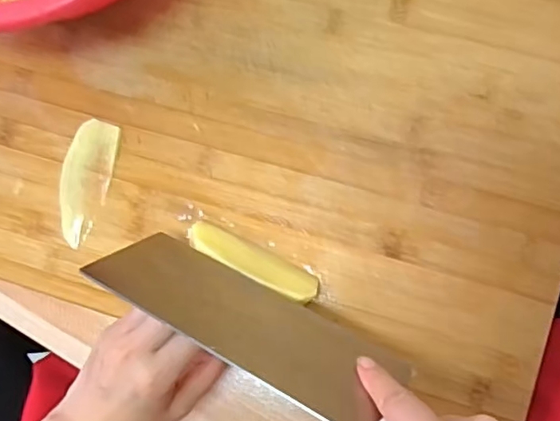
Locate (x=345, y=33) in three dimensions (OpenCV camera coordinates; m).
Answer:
(0.047, -0.124, 0.413)

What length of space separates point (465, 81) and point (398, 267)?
0.137 meters

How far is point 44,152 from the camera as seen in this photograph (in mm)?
424

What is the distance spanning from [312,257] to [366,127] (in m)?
0.098

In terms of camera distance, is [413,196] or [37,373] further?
[37,373]

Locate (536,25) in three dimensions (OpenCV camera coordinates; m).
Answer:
(0.176, -0.127, 0.403)

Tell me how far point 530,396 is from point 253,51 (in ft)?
0.988

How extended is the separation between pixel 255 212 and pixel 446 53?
0.174 metres

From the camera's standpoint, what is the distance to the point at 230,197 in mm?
408

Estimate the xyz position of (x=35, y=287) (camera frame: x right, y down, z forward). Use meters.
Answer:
(-0.176, 0.055, 0.412)

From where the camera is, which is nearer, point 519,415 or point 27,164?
point 519,415

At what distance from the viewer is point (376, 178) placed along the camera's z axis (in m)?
0.398

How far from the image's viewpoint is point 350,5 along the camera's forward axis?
415 millimetres

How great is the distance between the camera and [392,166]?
399 mm

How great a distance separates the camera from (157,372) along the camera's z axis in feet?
1.069

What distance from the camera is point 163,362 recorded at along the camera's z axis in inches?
12.98

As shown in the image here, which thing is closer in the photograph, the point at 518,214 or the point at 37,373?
the point at 518,214

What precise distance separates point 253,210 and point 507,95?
0.192 m

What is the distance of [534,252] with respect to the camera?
38.7 cm

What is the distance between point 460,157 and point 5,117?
33.0cm

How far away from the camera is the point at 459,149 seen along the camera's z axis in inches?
15.71
